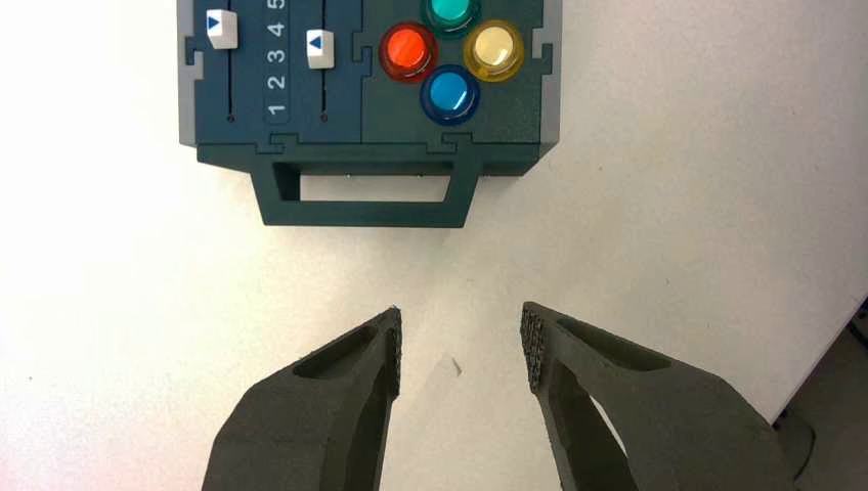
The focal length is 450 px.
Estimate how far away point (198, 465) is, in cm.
36.0
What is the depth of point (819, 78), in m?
0.30
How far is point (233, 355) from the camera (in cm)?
35.2
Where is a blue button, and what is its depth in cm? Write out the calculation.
Pixel: (449, 93)
Edge pixels: (450, 65), (450, 125)
Apparent span = 125 - 65 = 60 px
Actual span ~ 3.1 cm
Distance = focal length * actual span / apparent span = 450 * 3.1 / 60 = 23.2 cm
